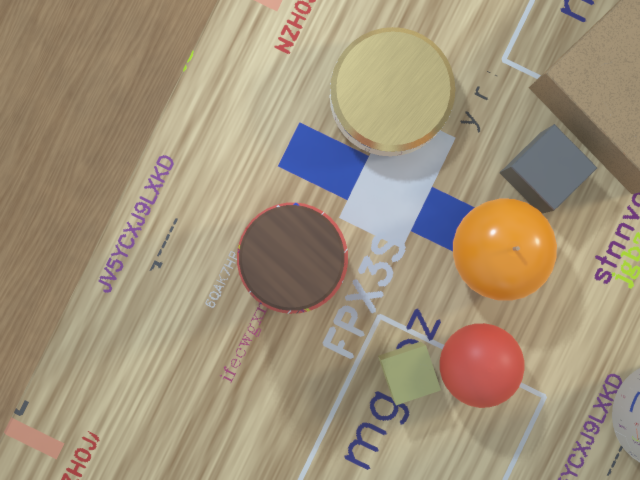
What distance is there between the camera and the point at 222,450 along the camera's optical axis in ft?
2.171

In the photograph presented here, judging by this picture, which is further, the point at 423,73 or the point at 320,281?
the point at 423,73

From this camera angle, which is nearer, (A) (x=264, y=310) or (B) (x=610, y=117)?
(B) (x=610, y=117)

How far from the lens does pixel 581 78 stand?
618mm

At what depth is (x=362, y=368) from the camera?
2.178 ft

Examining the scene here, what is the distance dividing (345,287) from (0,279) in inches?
43.42

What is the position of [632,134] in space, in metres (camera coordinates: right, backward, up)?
(0.205, -0.617, 0.069)

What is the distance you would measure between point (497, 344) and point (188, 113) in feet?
0.879

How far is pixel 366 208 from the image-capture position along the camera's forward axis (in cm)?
66.7

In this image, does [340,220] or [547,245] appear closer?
[547,245]

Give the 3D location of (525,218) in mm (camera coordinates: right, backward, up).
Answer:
(133, -609, 14)

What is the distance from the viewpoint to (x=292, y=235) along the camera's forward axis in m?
0.556

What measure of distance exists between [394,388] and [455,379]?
42 millimetres

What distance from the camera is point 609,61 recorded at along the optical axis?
2.030ft

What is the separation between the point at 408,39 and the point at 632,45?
14.7 centimetres

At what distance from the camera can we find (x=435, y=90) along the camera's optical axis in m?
0.634

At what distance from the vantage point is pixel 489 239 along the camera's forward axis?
0.606 m
